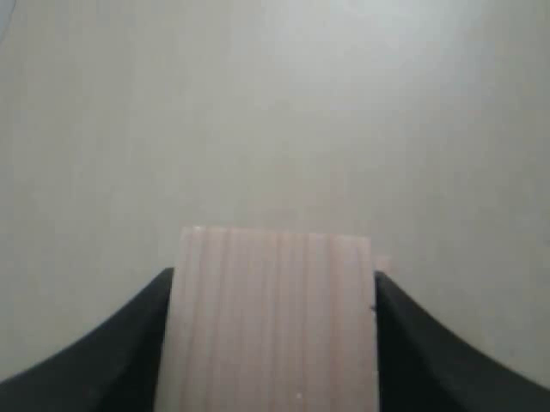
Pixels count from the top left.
Of point <112, 342> and point <511, 148>, the camera is farther from point <511, 148>.
Looking through the camera, point <14, 232> is about 36.0 cm away.
The distance between the lens and point <444, 335> is 8.5 cm.
The depth at point <438, 17> is 37.5 cm.
The camera sees point <532, 112> at a depth of 32.7 cm.
Point <478, 183> appears at a camera distance of 31.3 cm.
